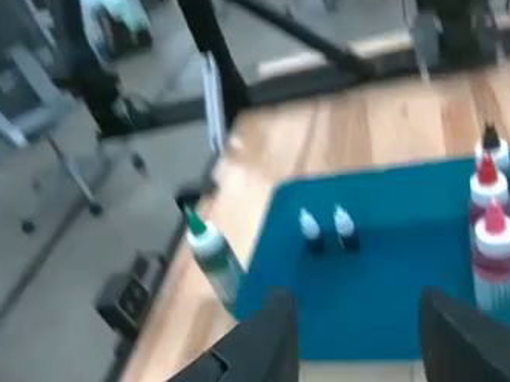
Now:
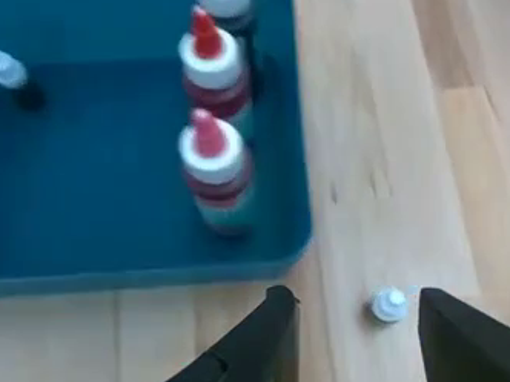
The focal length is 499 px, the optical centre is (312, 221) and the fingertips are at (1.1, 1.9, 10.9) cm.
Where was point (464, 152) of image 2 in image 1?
out of view
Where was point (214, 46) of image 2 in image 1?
[493, 178]
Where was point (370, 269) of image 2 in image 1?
out of view
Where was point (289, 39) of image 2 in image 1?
out of view
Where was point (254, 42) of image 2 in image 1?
out of view
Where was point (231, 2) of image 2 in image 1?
[500, 160]
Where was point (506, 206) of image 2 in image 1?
out of view
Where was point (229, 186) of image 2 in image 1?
[508, 262]
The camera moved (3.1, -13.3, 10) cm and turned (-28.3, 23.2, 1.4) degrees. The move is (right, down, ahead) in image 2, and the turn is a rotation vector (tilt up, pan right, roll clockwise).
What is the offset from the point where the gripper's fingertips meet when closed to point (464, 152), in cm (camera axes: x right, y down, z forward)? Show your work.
Match in image 1: out of view, so can't triangulate
Estimated depth: about 34.1 cm
Right of the camera = (x - centre x) * depth / focal length = (464 - 312) * 34.1 / 499 = 10.4 cm
Down from the camera = (y - centre y) * depth / focal length = (152 - 221) * 34.1 / 499 = -4.7 cm
Offset = (right, down, depth) - fingertips = (10.4, -4.7, 34.1) - (1.1, 1.9, 10.9) = (9.3, -6.6, 23.2) cm
If I closed now, would that point be between the fingertips? no
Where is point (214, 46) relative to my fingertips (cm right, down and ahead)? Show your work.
Match in image 1: (493, 178)
Lens distortion: small
Without the rotation = (493, 178) rotated by (28.3, -23.2, -1.4) degrees = (288, -99)
Parallax in y = -99 - 46 = -145 px
Pixels from centre = -99 - 221 = -320 px
Depth = (focal length * move down - pixels from centre * move ahead) / parallax = (499 * (-13.3) - (-320) * 10) / (-145) = (-6636.7 - (-3200)) / (-145) = -3436.7 / (-145) = 23.7 cm
Right of the camera = (x - centre x) * depth / focal length = (214 - 312) * 23.7 / 499 = -4.7 cm
Down from the camera = (y - centre y) * depth / focal length = (46 - 221) * 23.7 / 499 = -8.3 cm
Offset = (right, down, depth) - fingertips = (-4.7, -8.3, 23.7) - (1.1, 1.9, 10.9) = (-5.8, -10.2, 12.8) cm
If I closed now, would that point be between the fingertips? no
